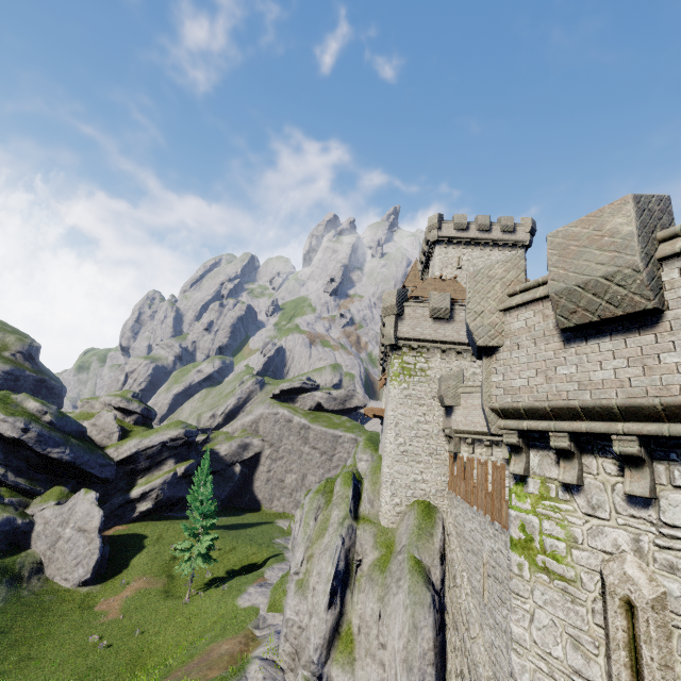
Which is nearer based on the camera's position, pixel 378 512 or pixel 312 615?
pixel 312 615

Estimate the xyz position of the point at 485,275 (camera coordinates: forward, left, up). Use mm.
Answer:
(7832, -3341, 1505)

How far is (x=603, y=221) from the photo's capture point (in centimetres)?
538

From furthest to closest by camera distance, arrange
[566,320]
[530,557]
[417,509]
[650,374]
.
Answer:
[417,509] → [530,557] → [566,320] → [650,374]

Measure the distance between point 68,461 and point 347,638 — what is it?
41051mm

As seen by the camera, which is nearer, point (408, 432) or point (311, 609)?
point (311, 609)

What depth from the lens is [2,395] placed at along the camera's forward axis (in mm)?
41031

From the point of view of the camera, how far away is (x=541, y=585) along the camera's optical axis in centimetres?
605

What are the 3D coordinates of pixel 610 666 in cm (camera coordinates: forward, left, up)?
(489, -387, -468)

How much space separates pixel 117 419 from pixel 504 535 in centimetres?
5887

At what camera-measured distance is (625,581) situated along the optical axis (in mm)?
4902

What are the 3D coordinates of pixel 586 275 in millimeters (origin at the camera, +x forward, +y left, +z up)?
(5445, -3939, 1047)

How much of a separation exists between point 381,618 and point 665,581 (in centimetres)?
1564

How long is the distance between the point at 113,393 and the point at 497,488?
64.6 m

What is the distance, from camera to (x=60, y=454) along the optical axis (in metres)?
40.5

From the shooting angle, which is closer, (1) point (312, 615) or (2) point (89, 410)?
(1) point (312, 615)

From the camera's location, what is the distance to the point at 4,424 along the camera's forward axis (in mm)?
37844

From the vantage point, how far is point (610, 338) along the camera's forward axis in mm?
5418

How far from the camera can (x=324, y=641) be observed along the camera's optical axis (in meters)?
15.8

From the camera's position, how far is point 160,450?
49250 mm

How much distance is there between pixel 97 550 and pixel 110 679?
2592 centimetres

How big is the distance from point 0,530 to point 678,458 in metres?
52.8

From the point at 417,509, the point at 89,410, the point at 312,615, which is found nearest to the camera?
the point at 312,615
